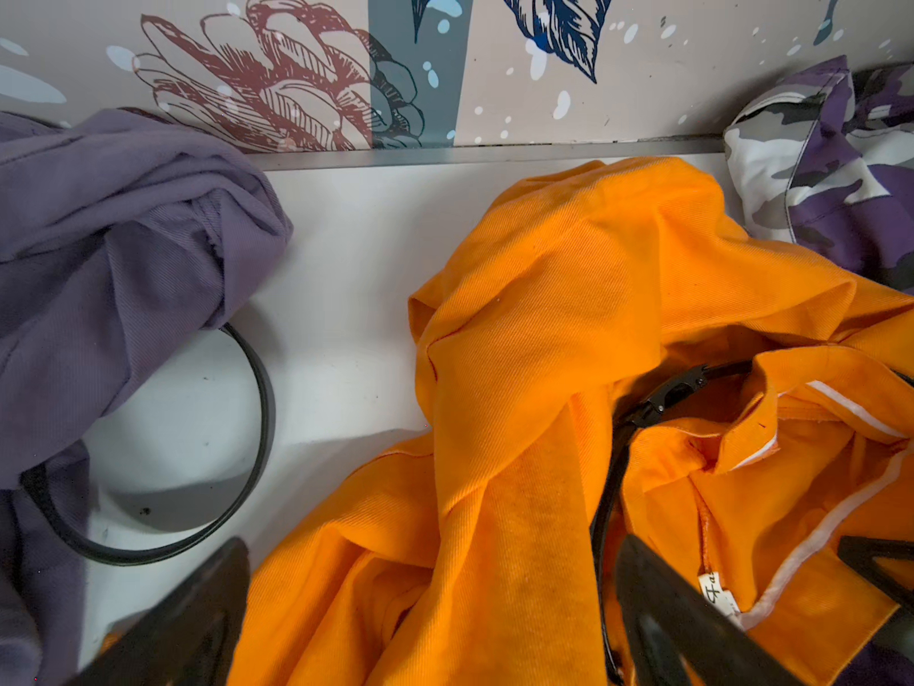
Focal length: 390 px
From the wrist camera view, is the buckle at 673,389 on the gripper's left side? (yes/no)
no
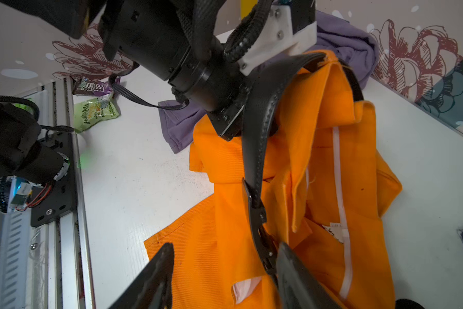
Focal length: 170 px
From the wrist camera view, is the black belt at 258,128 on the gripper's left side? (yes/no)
no
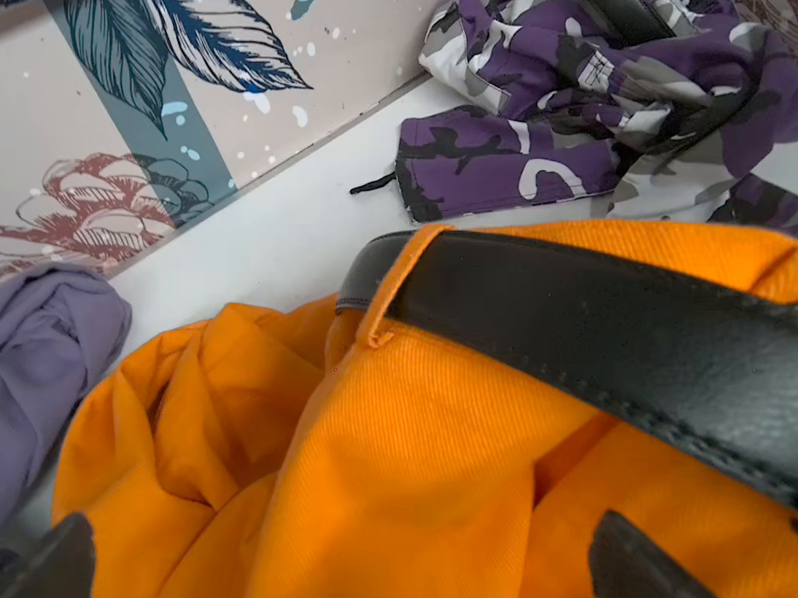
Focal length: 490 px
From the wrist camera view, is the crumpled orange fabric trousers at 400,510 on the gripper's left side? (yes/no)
no
